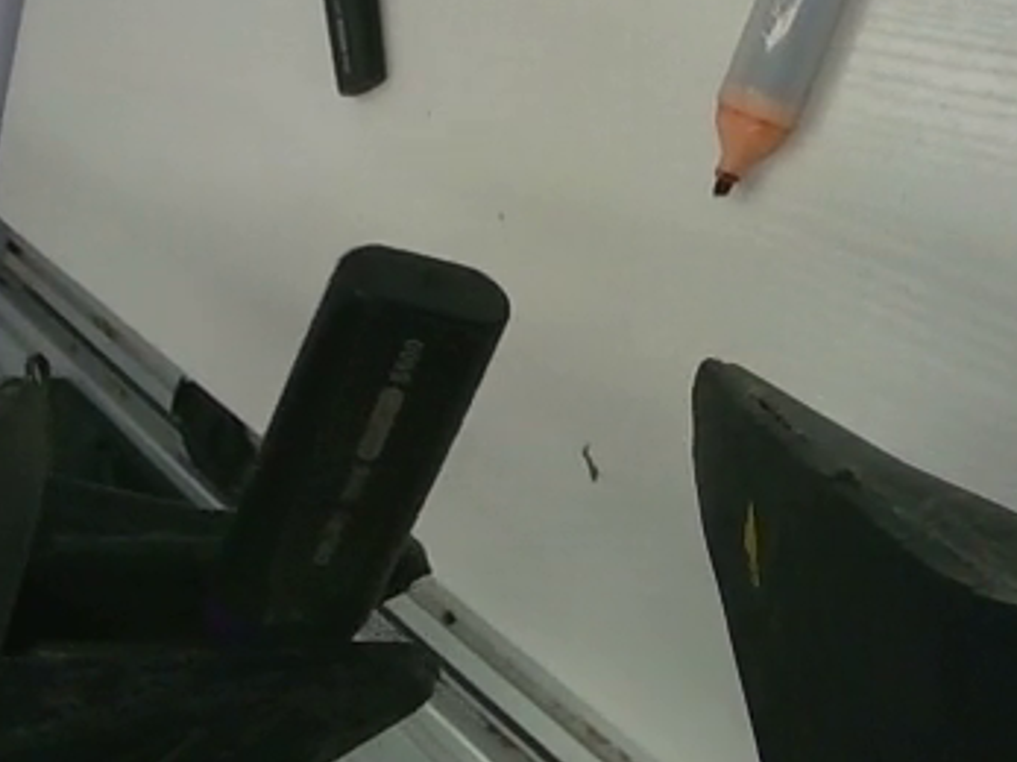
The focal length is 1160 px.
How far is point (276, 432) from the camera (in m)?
0.165
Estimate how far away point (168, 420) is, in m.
0.586
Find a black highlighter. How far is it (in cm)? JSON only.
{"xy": [405, 329], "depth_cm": 15.1}
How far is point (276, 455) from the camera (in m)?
0.166
